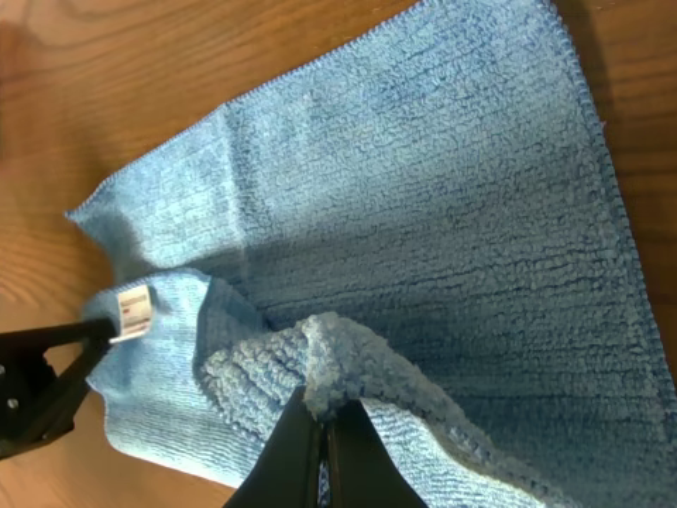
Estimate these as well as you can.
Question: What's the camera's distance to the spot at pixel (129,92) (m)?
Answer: 0.284 meters

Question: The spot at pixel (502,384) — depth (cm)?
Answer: 15.0 centimeters

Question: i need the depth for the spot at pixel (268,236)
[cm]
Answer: 20.8 centimeters

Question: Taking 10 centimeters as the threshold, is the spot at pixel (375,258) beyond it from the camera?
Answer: yes

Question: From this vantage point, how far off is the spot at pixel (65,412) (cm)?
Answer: 26.8 centimeters

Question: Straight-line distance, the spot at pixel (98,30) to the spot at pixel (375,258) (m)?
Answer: 0.269 meters

